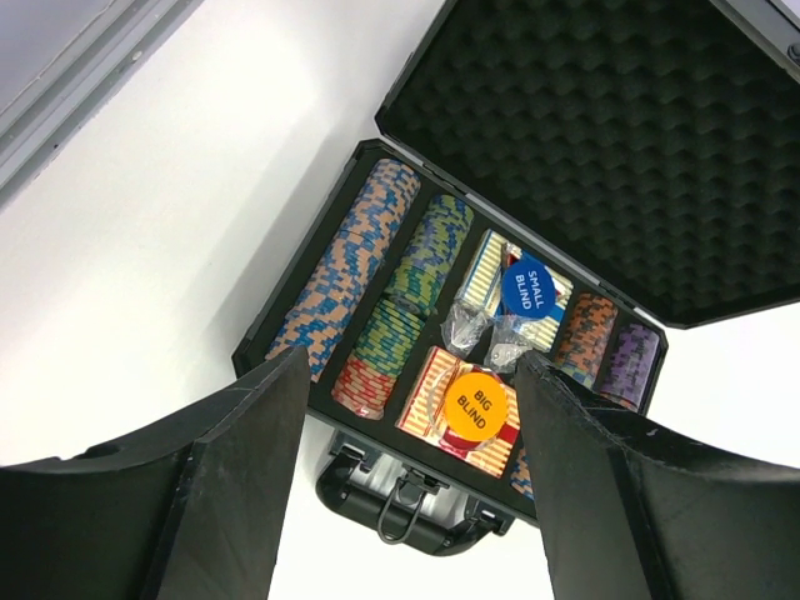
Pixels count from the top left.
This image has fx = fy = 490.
Q1. Sideways distance, fingertips to the handle?
A1. left by 0.8cm

Q2. Determine the left-right offset of the case at (618,136) from the fingertips.
1: left by 13.8cm
2: right by 13.8cm
A2. 2

Q3. How far is the handle beyond where the jaws currently end, along the gripper axis?
1: 2.7cm
2: 6.0cm
A3. 1

